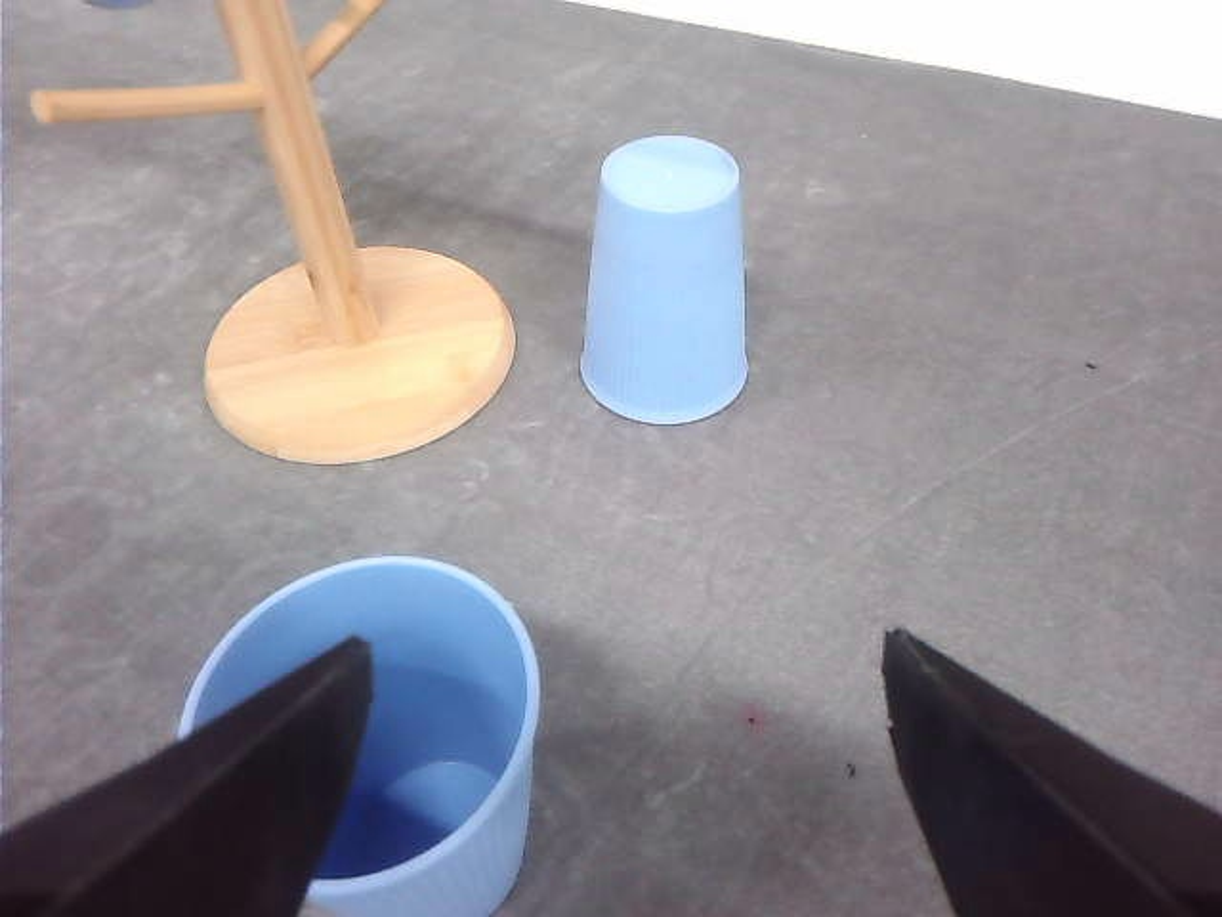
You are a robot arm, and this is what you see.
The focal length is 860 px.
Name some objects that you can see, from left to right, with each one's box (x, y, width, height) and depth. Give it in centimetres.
- wooden mug tree: [31, 0, 485, 464], 42.3 cm
- blue plastic cup: [179, 558, 361, 359], 28.9 cm
- blue plastic cup: [580, 136, 168, 288], 37.3 cm

